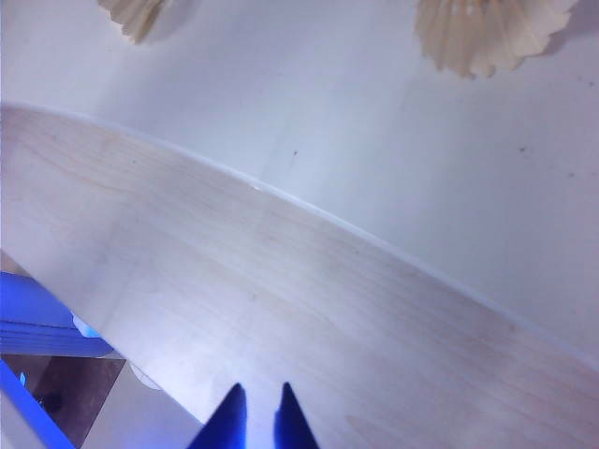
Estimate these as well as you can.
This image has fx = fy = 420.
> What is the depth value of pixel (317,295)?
27 cm
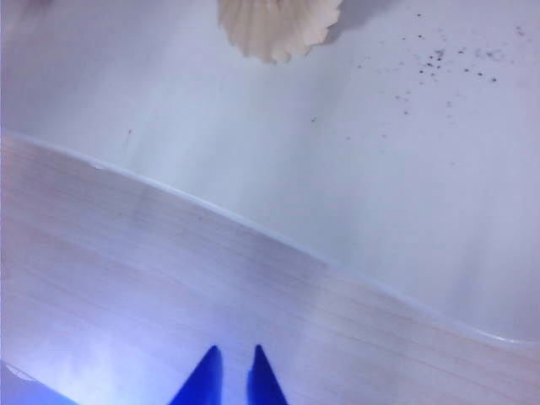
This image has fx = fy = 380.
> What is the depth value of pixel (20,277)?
29 cm
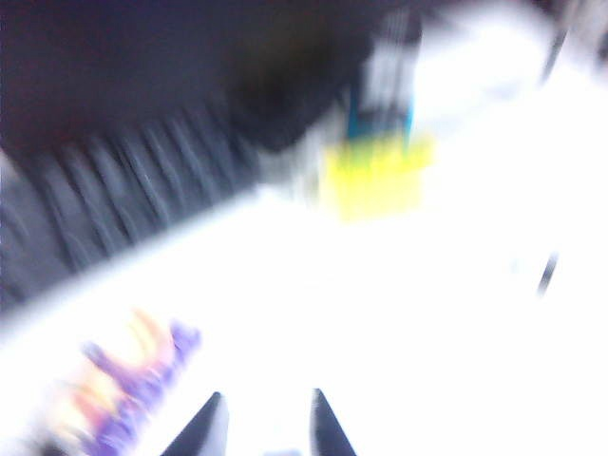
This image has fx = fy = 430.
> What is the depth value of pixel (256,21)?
26 cm
